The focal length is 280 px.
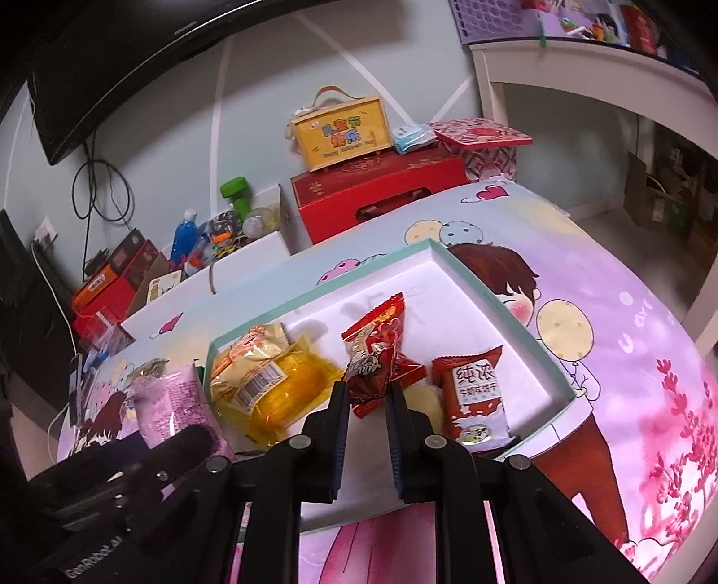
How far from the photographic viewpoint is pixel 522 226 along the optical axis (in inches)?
12.03

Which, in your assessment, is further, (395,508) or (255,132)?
(255,132)

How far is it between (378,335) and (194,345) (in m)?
0.298

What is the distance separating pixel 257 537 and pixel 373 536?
155 millimetres

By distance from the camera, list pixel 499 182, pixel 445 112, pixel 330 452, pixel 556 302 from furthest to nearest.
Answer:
pixel 445 112
pixel 499 182
pixel 556 302
pixel 330 452

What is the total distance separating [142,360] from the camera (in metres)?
0.365

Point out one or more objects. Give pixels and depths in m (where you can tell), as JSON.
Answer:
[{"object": "yellow packet", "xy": [278, 391], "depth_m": 0.202}, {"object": "red milk-snack packet", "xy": [475, 395], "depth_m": 0.173}, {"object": "small dark red snack packet", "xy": [369, 377]}]

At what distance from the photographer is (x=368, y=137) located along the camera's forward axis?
518 mm

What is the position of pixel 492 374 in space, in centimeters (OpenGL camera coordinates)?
(9.2, -4.1, -18.0)

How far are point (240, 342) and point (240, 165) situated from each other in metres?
0.544

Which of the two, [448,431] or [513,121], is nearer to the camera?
[448,431]

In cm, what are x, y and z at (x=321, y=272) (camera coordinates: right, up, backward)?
(-5.7, 6.0, -37.0)

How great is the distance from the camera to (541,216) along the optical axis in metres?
0.309

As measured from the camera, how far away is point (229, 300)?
403 mm

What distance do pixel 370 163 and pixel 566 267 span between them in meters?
0.441

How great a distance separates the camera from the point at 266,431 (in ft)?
0.645

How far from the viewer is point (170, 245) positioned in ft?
2.086

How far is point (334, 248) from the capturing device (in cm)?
40.7
